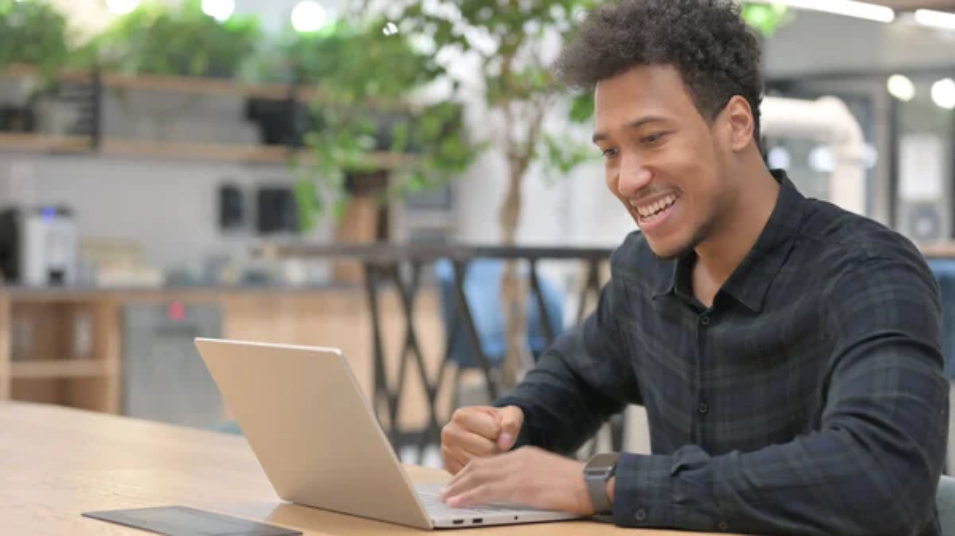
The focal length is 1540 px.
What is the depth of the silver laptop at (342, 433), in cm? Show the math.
Endpoints: (196, 340), (577, 517)
Real size ≈ 40.1 cm
Size in pixels = √((577 − 196)² + (517 − 340)²) = 420 px
Distance from the camera = focal length × real size / size in pixels = 1540 × 40.1 / 420 = 147.0 cm
